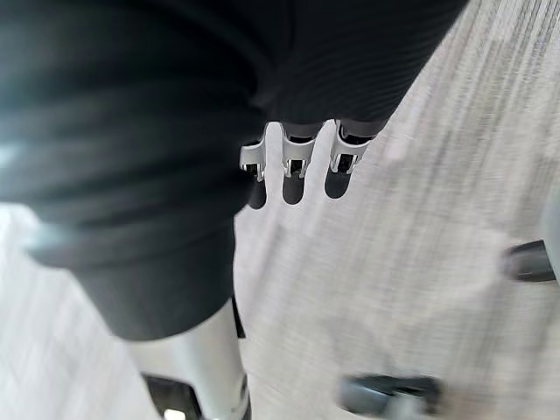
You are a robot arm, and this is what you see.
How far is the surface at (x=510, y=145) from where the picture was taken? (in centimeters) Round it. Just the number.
49
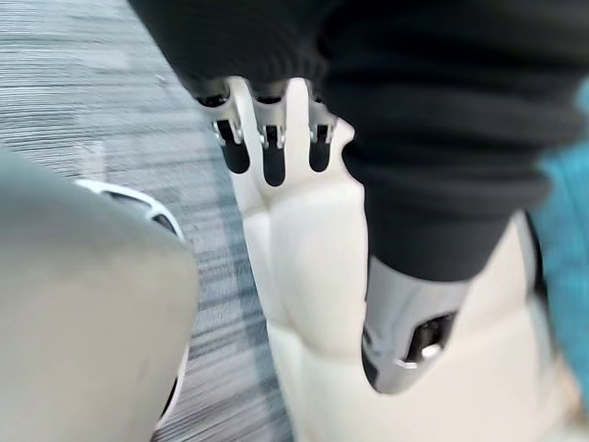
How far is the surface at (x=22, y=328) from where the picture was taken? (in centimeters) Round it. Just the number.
9
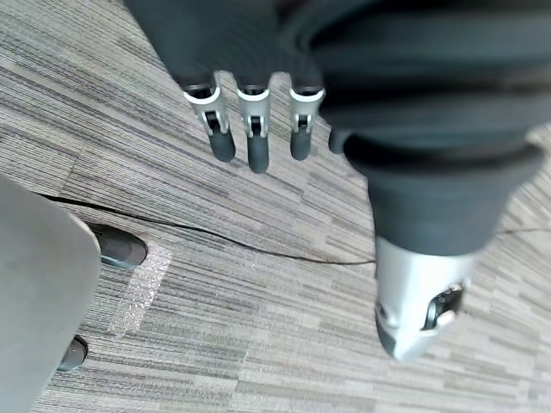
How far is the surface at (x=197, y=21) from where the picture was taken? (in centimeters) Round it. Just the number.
7
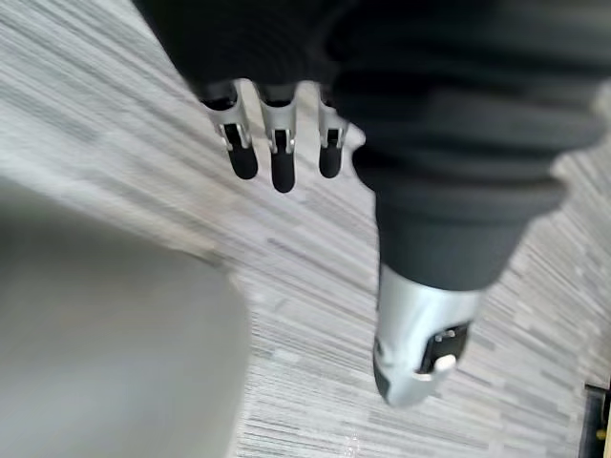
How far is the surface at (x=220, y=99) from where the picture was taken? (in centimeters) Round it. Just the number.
13
